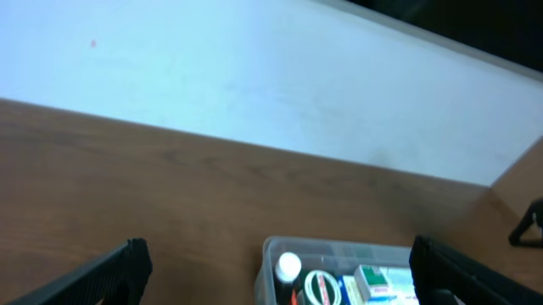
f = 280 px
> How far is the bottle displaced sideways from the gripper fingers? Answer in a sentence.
The left/right displacement of the bottle relative to the tool tip is 17 millimetres to the right.
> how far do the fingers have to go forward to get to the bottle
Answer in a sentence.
The bottle lies ahead of the gripper tips, along the gripper axis, by 171 millimetres.
